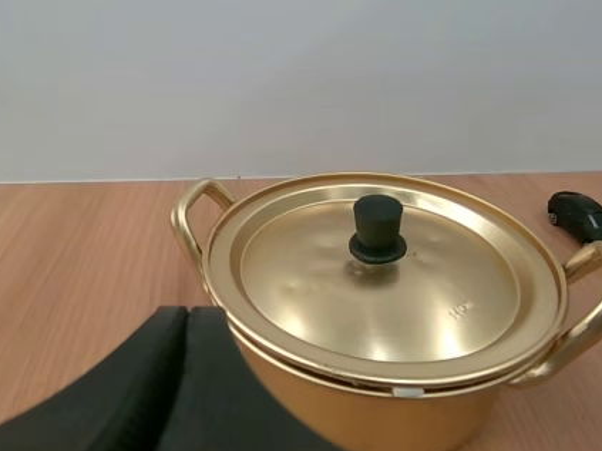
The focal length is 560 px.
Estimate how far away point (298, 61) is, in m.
0.457
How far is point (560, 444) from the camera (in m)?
0.257
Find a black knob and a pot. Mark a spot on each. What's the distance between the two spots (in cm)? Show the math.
Black knob: at (377, 242), depth: about 25.7 cm
Pot: at (387, 302), depth: about 24.0 cm
Gap across the image: about 2.4 cm
Depth gap = 25.7 - 24.0 = 1.7 cm
Distance = sqrt(gap across the image^2 + depth gap^2) = sqrt(2.4^2 + 1.7^2) = 2.9 cm
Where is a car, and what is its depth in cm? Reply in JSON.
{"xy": [574, 212], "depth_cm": 40.4}
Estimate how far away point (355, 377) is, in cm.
20.5
